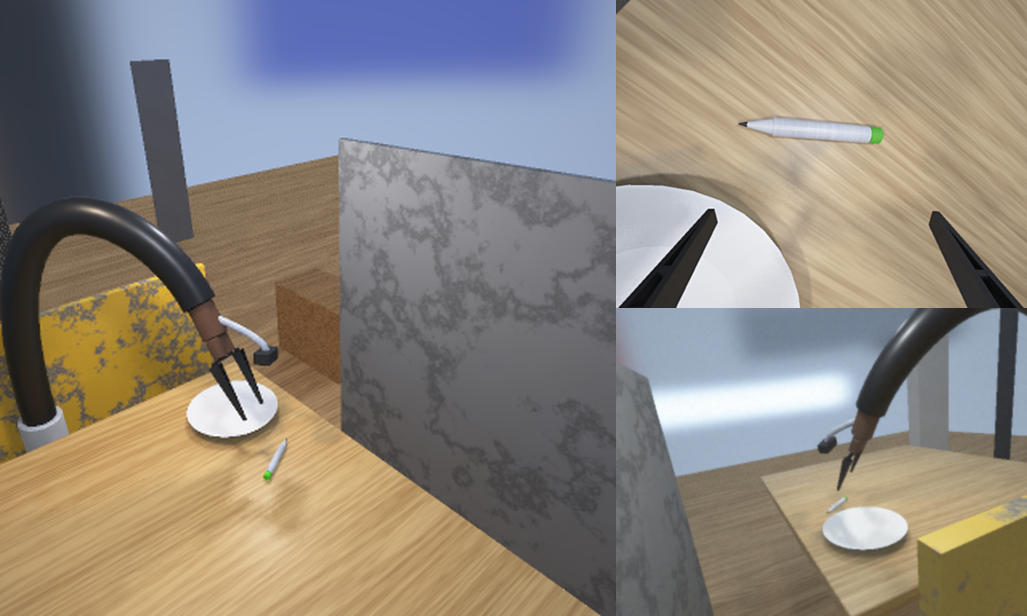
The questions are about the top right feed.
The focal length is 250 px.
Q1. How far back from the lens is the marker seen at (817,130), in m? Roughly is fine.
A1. I'd say 0.18 metres.

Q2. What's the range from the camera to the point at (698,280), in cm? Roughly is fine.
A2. It's roughly 17 centimetres from the lens.

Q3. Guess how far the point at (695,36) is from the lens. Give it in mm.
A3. Maybe 175 millimetres.

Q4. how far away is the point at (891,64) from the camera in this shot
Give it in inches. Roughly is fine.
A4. The camera is 9 inches from the point at (891,64).

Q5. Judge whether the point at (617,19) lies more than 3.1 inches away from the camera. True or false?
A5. true

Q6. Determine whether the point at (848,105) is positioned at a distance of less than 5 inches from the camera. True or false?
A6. false

